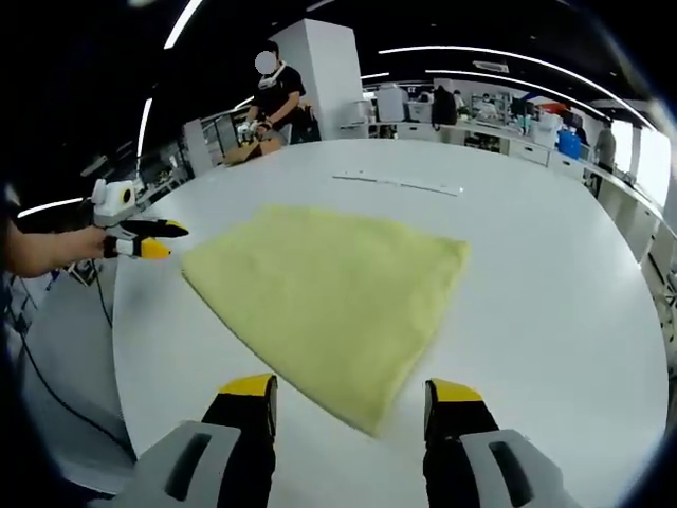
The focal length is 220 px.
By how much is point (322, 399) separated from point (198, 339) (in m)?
0.143

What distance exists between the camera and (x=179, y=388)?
0.456 ft

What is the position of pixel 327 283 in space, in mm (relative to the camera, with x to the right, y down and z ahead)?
(-20, 8, 217)

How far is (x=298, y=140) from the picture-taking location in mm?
1369

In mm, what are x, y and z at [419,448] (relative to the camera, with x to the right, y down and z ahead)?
(42, 102, 98)

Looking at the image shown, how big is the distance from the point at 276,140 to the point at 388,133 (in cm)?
167.8

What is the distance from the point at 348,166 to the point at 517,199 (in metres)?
0.426

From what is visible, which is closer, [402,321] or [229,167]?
[402,321]

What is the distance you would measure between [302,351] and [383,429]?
0.084 meters

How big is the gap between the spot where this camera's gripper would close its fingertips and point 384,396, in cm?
2.6

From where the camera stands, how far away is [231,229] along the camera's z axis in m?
0.362

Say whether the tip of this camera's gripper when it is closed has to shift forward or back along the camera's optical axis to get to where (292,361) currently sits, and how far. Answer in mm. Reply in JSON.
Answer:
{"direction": "forward", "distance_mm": 30}

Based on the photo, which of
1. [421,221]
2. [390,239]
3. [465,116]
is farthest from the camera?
[465,116]

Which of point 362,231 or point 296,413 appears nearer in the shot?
point 296,413

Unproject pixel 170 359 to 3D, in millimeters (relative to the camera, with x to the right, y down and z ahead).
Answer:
(-180, 86, 163)

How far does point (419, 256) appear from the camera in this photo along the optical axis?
0.741 feet

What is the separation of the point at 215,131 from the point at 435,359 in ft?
21.868

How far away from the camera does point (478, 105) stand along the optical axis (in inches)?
133.16

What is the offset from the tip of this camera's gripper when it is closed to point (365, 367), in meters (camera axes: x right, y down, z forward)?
(0.001, 0.009, 0.019)

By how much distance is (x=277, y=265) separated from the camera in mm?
252

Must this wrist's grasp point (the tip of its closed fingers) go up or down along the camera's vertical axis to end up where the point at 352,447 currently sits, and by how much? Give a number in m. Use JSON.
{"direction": "down", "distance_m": 0.048}

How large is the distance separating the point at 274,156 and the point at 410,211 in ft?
3.254

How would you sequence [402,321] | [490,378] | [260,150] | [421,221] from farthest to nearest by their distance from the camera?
[260,150] > [421,221] > [402,321] > [490,378]

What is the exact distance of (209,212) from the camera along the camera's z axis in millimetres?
482

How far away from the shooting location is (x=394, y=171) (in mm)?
470

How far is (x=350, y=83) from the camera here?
2.219 meters

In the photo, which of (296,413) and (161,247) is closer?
(296,413)
